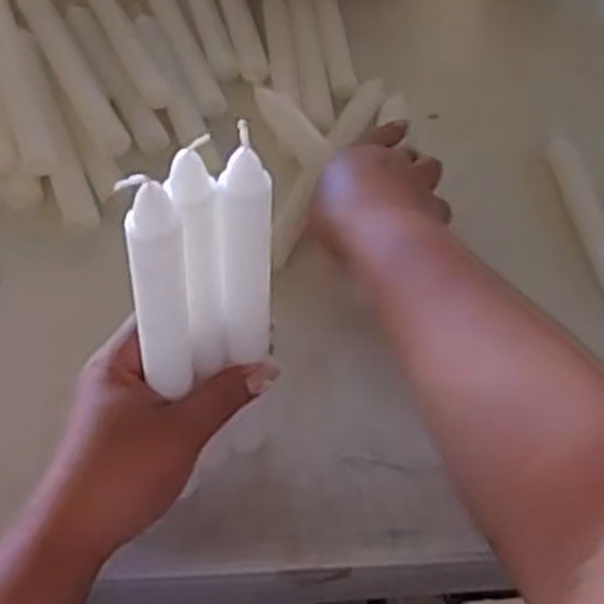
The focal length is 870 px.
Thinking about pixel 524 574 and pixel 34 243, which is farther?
pixel 34 243

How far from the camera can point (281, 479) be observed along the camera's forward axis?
0.48m

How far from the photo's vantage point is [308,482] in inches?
18.80

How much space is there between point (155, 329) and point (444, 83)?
406mm

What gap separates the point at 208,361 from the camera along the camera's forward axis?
1.369ft

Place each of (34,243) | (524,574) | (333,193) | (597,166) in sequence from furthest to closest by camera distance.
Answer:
(597,166), (34,243), (333,193), (524,574)

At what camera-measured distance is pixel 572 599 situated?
338mm

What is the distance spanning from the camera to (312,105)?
0.65 metres

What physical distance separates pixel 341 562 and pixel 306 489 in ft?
0.14

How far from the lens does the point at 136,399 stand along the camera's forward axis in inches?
15.65

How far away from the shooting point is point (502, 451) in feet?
1.22

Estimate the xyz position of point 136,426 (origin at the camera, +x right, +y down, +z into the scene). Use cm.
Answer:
(-7.2, 5.3, 39.6)

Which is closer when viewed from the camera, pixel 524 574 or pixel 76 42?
pixel 524 574

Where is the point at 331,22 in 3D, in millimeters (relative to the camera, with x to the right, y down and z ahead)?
(25, -234, 707)

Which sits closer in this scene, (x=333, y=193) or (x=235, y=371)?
(x=235, y=371)

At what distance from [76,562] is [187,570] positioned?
0.08 m

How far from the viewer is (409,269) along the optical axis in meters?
0.45

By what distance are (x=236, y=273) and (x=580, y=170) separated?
33.6cm

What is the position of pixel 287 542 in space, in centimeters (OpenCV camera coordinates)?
(-0.7, 11.8, 46.1)

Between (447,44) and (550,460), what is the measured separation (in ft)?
1.58

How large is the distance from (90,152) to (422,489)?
0.31 m

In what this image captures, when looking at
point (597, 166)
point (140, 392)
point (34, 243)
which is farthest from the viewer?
point (597, 166)

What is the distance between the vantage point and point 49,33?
25.89 inches
